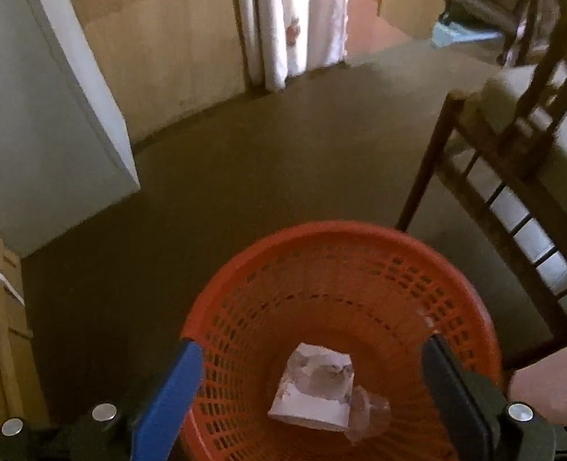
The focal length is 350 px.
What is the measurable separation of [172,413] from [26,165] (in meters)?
0.922

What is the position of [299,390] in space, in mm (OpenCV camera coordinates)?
(13, 148, 299)

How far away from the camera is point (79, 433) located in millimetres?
62

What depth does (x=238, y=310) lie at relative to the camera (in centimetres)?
25.0

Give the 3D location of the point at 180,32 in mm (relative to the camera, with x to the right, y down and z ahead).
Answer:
(-368, -690, 1042)

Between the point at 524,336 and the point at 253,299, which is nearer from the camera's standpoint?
the point at 253,299

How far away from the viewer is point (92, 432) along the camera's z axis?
2.49 inches

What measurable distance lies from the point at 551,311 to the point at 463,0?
1550 mm

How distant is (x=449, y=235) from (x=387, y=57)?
999mm

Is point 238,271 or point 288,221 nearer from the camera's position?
point 238,271

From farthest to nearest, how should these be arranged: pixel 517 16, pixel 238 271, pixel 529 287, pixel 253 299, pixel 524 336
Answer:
pixel 517 16 > pixel 524 336 > pixel 529 287 > pixel 253 299 > pixel 238 271

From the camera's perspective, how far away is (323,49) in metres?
1.403

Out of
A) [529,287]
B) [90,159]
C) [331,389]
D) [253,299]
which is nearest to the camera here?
[253,299]

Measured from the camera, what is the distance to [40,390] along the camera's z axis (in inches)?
26.69

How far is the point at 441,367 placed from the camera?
0.090 m

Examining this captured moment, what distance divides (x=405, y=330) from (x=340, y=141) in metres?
0.919

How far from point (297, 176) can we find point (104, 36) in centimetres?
80.2

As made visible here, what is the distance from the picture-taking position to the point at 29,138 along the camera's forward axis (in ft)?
2.192

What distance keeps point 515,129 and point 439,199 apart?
52.3cm

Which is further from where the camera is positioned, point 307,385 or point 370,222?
point 370,222

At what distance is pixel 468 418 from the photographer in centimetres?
6.9

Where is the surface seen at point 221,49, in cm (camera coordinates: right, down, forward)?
(-24.2, -67.9, 117.9)

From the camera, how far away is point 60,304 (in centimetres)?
81.5
